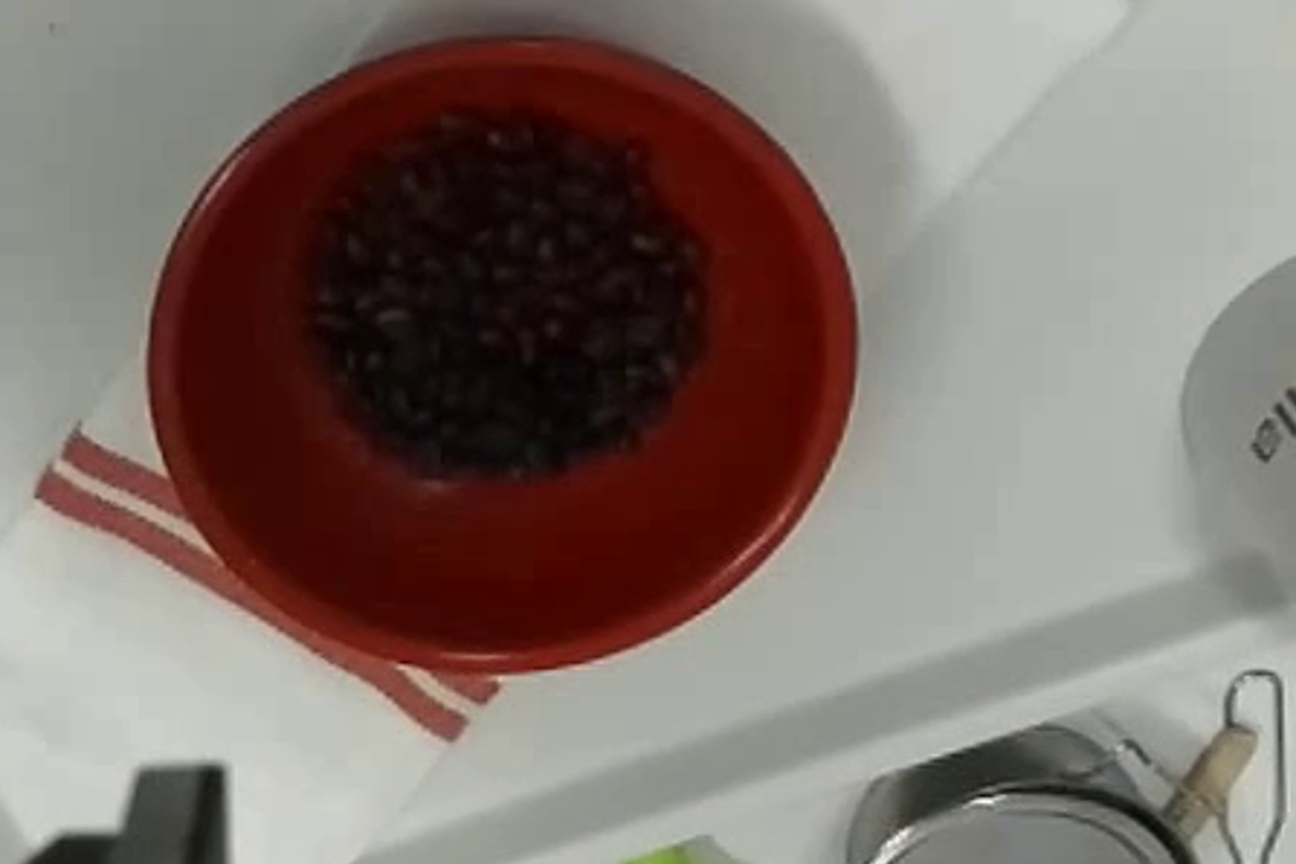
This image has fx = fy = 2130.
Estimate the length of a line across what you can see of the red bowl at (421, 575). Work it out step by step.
Actual size ≈ 16.0 cm
Edges: (149, 356), (853, 356)
Size in the image = 853 - 149 = 704 px
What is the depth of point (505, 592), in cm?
53.7
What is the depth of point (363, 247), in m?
0.515
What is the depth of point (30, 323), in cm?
55.0
